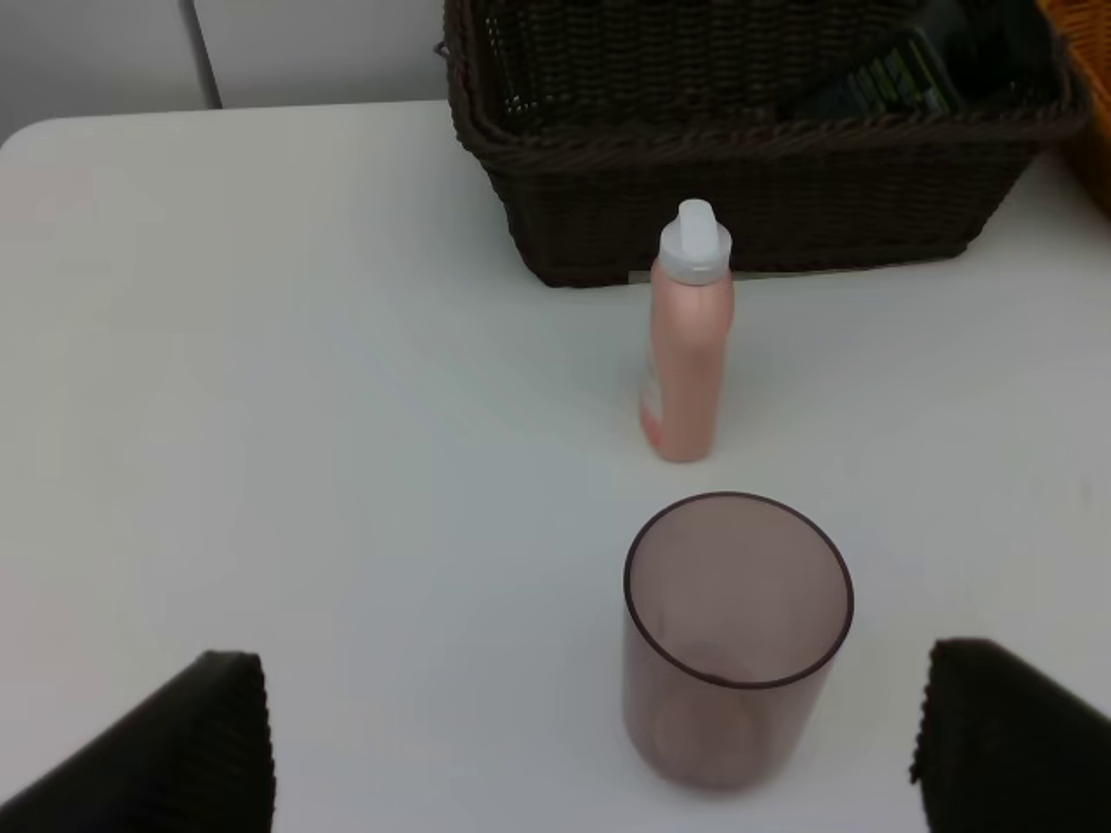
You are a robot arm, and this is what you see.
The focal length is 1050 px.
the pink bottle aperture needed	3 cm.
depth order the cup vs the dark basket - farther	The dark basket.
